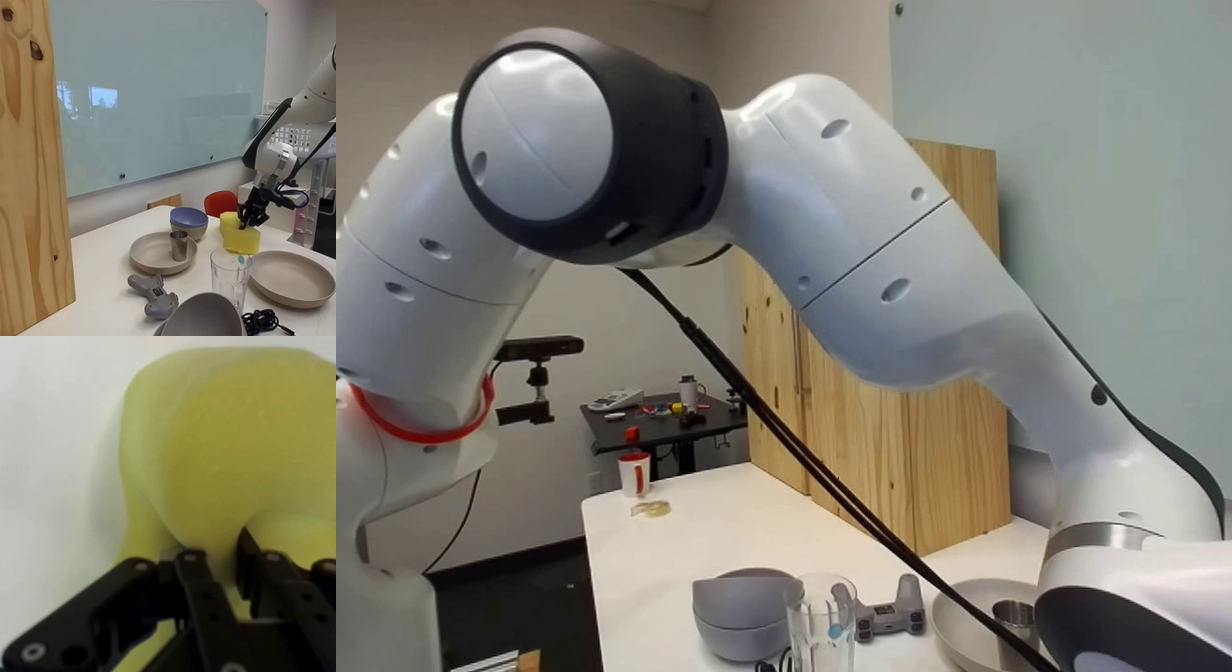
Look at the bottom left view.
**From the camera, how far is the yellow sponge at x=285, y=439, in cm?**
13.0 centimeters

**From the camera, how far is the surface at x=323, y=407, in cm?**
13.0 centimeters

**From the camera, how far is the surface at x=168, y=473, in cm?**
12.4 centimeters

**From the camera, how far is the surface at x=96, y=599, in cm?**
10.1 centimeters

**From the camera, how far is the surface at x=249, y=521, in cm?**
14.5 centimeters

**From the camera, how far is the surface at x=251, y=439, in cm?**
12.6 centimeters

